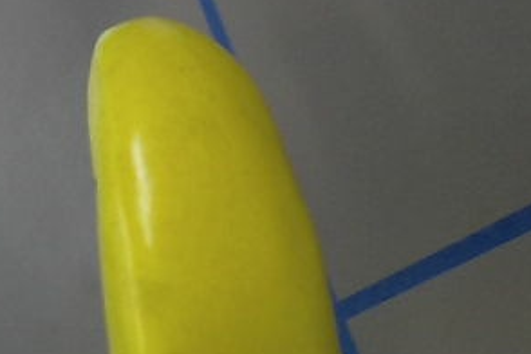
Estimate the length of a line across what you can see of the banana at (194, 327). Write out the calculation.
Real size ≈ 3.4 cm
Opposite edges: (107, 337), (333, 313)
Size in pixels = √((333 - 107)² + (337 - 313)²) = 227 px
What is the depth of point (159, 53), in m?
0.144
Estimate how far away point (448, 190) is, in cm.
38.6
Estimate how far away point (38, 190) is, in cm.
64.0
